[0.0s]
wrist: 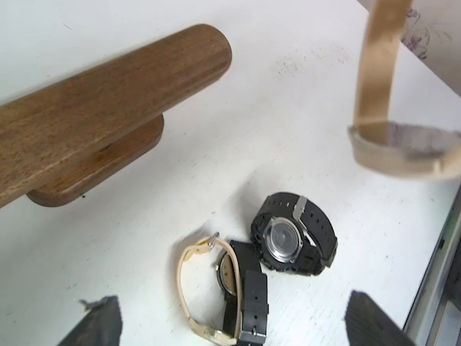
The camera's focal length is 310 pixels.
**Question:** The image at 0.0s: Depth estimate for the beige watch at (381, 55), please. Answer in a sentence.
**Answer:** The beige watch at (381, 55) appears at a camera distance of 9.4 cm.

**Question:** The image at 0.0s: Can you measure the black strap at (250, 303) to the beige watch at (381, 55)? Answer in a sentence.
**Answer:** The distance of the black strap at (250, 303) from the beige watch at (381, 55) is about 19.8 cm.

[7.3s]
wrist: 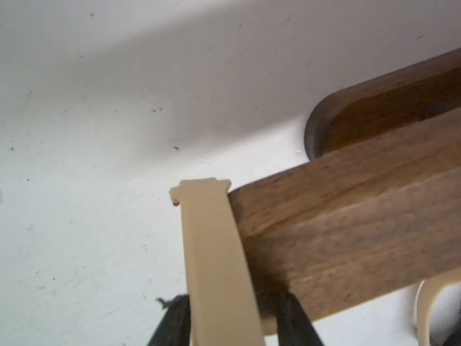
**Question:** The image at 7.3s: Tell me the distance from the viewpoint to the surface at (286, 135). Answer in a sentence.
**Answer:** The surface at (286, 135) sits 16.6 cm from the camera.

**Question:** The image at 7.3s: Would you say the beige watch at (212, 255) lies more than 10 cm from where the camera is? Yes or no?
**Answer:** No.

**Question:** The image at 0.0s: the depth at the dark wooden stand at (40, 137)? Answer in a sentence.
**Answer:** The camera sees the dark wooden stand at (40, 137) at a depth of 18.8 cm.

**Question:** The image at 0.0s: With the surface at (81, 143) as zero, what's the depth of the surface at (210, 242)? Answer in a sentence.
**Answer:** The camera's distance to the surface at (210, 242) is greater than its distance to the surface at (81, 143) by 6.7 cm.

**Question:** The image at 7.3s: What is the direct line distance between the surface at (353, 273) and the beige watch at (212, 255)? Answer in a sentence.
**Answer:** The vector from the surface at (353, 273) to the beige watch at (212, 255) has a length of 4.8 cm.

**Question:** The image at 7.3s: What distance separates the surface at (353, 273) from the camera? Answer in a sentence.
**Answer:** From the lens, the surface at (353, 273) is about 10.2 cm away.

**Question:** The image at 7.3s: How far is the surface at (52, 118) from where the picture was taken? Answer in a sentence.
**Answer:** Measured from the camera, the surface at (52, 118) is 15.4 cm away.

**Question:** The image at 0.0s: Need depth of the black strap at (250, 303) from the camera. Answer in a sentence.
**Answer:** The black strap at (250, 303) lies at roughly 24.4 cm from the camera.

